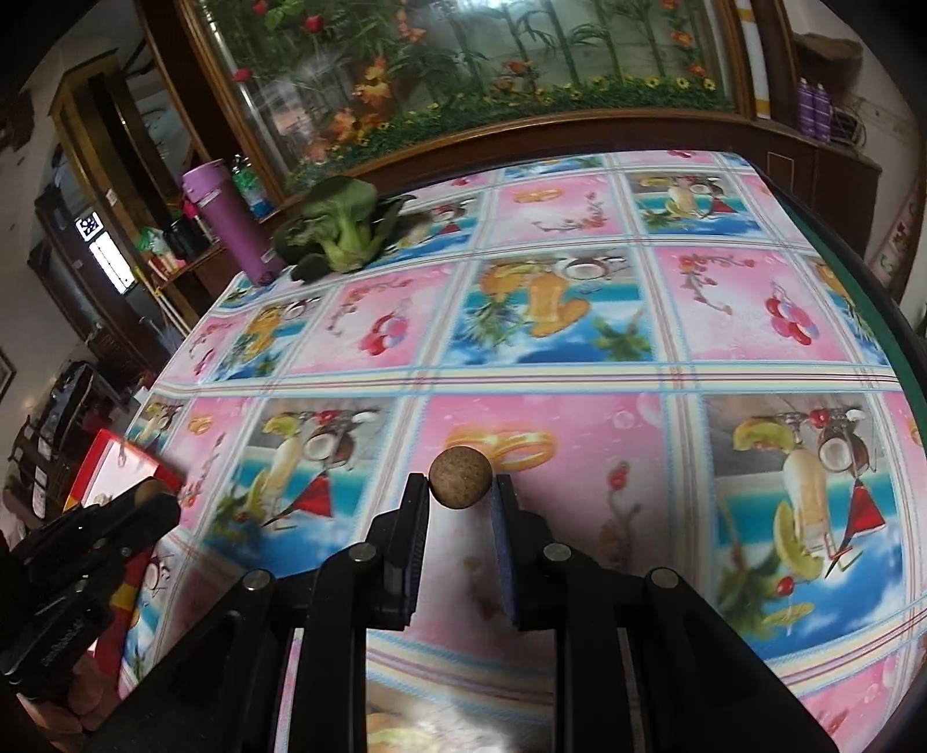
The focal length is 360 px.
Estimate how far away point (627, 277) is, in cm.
21.3
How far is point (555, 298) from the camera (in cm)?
21.8
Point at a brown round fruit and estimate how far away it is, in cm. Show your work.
Position in the image: (458, 474)
Opposite edges: (436, 499), (482, 454)
Apparent size = √((482 − 436)² + (499 − 454)²) = 64 px
True size ≈ 2.2 cm
Depth = focal length × true size / apparent size = 360 × 2.2 / 64 = 12.4 cm
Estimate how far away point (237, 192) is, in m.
0.364
